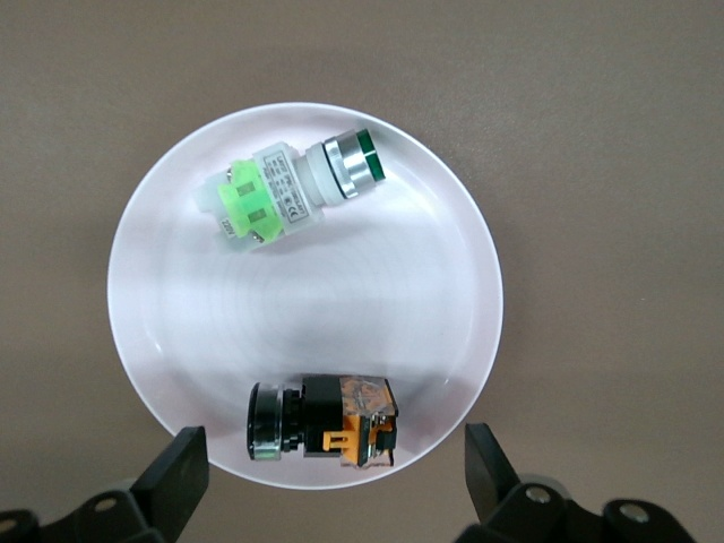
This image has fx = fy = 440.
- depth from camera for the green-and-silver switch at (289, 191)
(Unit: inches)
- It's 7.1 in away.
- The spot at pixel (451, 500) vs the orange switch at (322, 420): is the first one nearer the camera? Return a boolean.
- false
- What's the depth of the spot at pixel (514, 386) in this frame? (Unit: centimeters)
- Depth: 22.3 cm.
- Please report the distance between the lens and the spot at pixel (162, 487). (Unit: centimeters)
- Depth: 11.6 cm.
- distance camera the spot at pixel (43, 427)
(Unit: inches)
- I'd say 9.4 in.
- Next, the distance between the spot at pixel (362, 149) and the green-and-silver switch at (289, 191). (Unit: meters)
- Around 0.035 m, point to point.
